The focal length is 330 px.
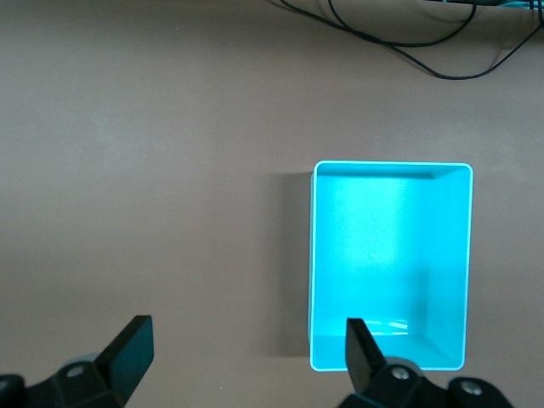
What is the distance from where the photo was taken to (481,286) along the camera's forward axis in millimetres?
602

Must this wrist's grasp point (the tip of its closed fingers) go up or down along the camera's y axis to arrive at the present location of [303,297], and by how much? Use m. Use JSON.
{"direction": "down", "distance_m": 0.106}

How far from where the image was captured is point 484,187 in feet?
1.958

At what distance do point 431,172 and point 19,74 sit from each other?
28.90 inches

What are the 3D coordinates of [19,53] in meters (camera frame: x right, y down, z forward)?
(-0.443, -0.265, 0.569)

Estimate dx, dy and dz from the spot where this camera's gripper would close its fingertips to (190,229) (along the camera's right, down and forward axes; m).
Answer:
(-0.137, -0.018, 0.422)

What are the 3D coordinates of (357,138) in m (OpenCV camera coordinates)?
(0.149, -0.120, 0.589)

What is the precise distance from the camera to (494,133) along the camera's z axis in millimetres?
595

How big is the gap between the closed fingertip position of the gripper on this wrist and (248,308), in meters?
0.448

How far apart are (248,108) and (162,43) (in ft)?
0.619

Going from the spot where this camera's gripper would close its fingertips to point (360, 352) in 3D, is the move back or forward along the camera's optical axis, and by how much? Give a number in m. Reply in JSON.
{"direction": "back", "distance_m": 0.043}

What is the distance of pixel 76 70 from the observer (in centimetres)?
57.2

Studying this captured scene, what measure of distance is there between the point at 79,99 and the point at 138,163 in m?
0.154

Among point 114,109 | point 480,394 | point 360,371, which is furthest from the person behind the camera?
point 114,109

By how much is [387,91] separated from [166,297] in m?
0.543

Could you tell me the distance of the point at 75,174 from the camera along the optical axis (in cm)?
57.7

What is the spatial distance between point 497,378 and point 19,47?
104.9 centimetres

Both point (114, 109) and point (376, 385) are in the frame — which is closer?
point (376, 385)

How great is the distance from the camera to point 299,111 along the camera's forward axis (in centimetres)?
58.5

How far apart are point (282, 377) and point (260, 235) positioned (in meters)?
0.264

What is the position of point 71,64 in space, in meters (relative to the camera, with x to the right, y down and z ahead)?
(-0.355, -0.248, 0.572)

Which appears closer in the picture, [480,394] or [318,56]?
[480,394]

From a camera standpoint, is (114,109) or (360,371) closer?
(360,371)

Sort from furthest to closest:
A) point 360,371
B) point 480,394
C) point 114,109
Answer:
point 114,109, point 360,371, point 480,394

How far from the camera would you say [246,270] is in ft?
1.935

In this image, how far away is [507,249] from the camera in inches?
23.67

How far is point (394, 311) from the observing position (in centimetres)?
59.6
